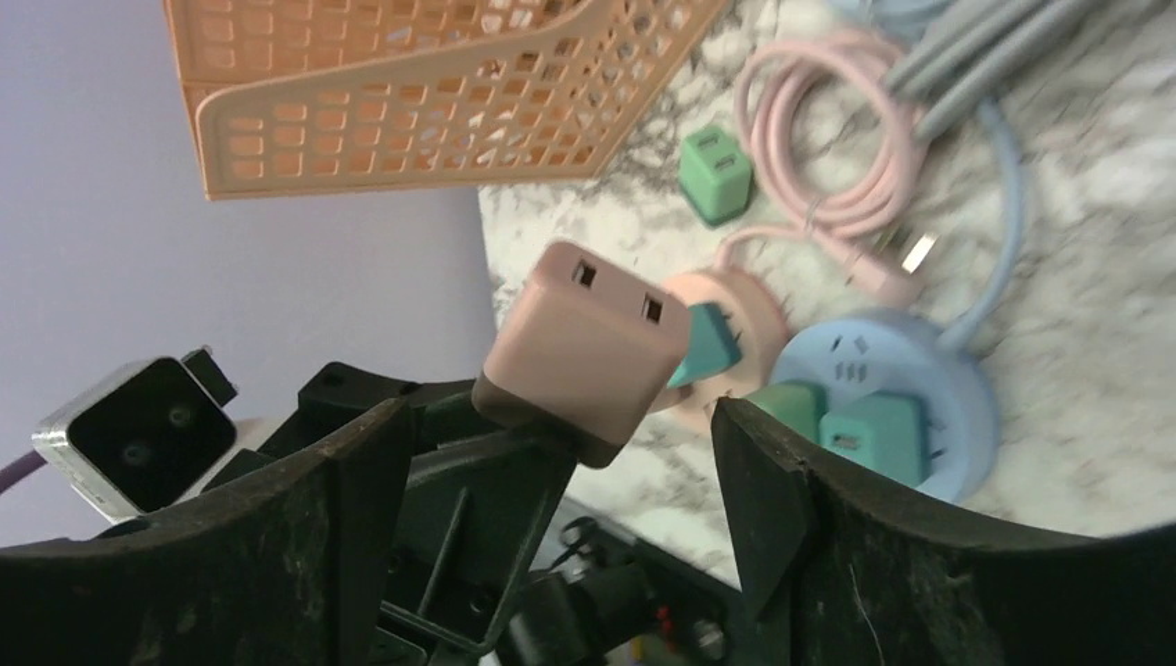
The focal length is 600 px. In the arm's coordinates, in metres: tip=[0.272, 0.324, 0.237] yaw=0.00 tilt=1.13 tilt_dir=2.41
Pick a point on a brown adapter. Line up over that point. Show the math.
Brown adapter: pixel (585, 357)
Going straight down, the gripper lands at: (564, 411)
Offset right in the picture ≈ 0.010 m
Offset up in the picture ≈ 0.016 m
Picture right, in the arm's axes = (cos(yaw), sin(yaw)) = (cos(0.00), sin(0.00)) = (1.000, 0.000)
Picture up, in the arm's axes = (-sin(yaw), cos(yaw)) = (0.000, 1.000)
Move = offset right · picture right + offset up · picture up = 0.010 · (1.000, 0.000) + 0.016 · (0.000, 1.000) = (0.010, 0.016) m
Goal = tip + move = (0.272, 0.324) + (0.010, 0.016) = (0.282, 0.340) m
Length of the move = √(0.010² + 0.016²) = 0.019 m
Already lined up (within 0.02 m)? 0.019 < 0.02, so yes
